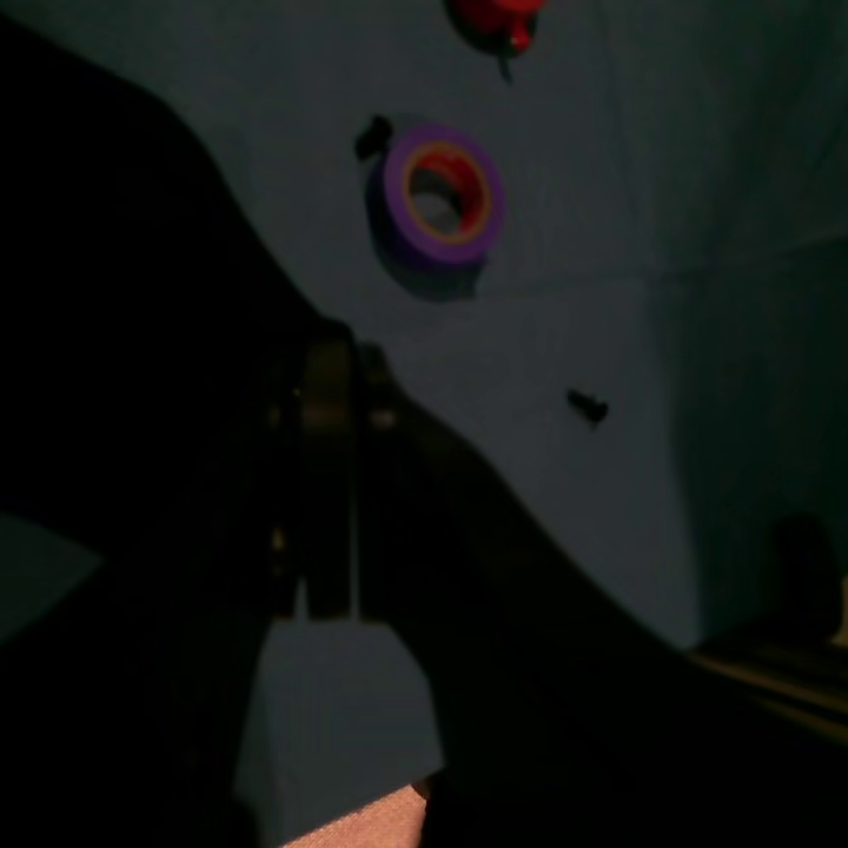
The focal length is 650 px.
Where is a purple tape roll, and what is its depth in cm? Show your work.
Pixel: (432, 157)
Endpoints: (436, 125), (436, 269)
Span in the image = 269 − 125 = 144 px
Real span ≈ 5.2 cm
Distance from the camera = focal length × real span / span in the image = 650 × 5.2 / 144 = 23.5 cm
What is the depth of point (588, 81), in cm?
28.2
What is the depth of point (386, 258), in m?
0.232
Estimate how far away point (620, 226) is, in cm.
28.6
